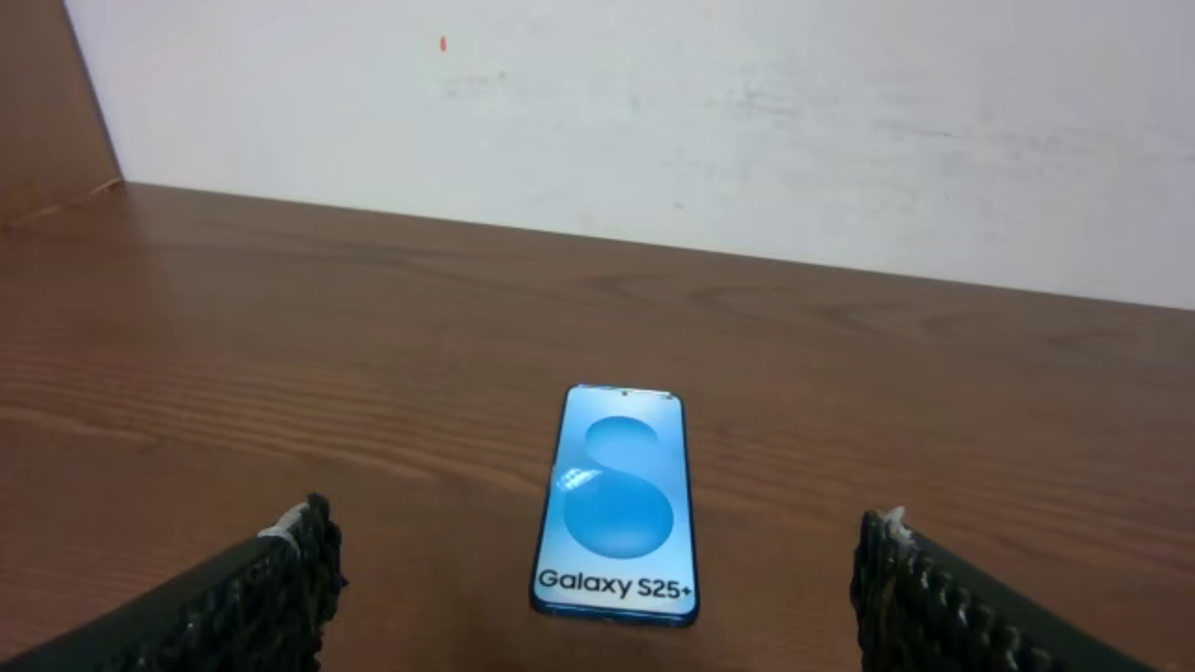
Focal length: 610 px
Width of the phone located at (x=617, y=559) please.
1: 4.2 cm 2: 12.8 cm 3: 7.3 cm
3
Let me know the depth of the phone located at (x=617, y=559).
1: 114.1 cm 2: 56.6 cm 3: 229.8 cm 4: 28.1 cm
4
